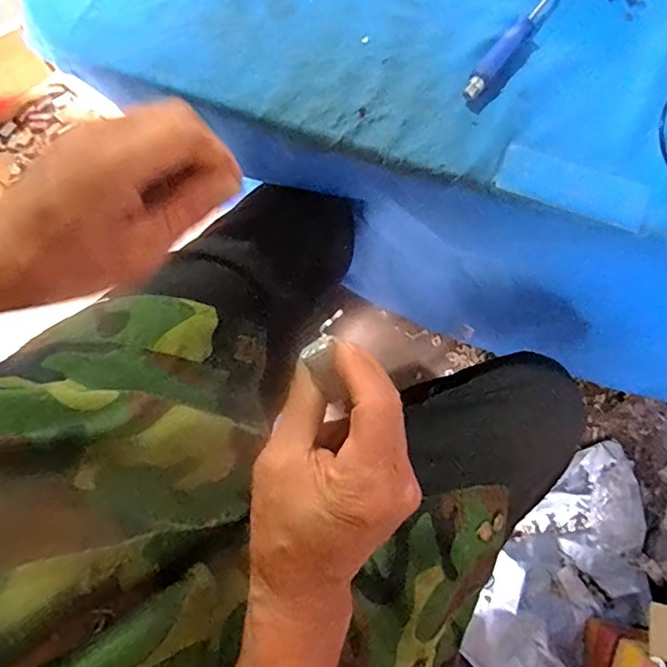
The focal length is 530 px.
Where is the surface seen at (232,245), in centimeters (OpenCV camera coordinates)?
(-9.6, -8.5, 51.9)

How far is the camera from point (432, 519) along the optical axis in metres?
0.43

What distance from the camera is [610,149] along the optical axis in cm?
39.7

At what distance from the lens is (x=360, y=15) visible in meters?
0.43

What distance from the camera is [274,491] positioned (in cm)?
28.1

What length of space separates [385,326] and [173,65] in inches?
26.31

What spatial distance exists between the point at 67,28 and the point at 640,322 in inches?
24.17

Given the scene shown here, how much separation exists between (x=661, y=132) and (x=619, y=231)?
0.09 metres

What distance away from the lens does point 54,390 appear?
424mm

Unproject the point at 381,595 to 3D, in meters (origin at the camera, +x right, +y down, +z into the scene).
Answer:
(0.037, 0.191, 0.407)

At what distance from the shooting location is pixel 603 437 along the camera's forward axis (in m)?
0.95

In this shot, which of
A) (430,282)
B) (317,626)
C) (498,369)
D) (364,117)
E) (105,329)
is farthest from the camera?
(430,282)

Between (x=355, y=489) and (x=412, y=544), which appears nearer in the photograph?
(x=355, y=489)

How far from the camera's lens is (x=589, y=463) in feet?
3.10

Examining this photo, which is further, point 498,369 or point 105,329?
point 498,369

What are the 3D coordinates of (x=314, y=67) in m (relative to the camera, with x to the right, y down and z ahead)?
(-0.015, -0.217, 0.422)

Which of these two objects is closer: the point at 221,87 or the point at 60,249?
the point at 60,249

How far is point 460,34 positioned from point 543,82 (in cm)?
8.2

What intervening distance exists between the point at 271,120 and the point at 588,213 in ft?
0.84

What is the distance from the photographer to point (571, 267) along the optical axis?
0.50m

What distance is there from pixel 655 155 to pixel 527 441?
0.871 feet

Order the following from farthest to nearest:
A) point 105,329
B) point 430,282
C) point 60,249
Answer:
point 430,282, point 105,329, point 60,249

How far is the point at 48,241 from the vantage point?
245mm
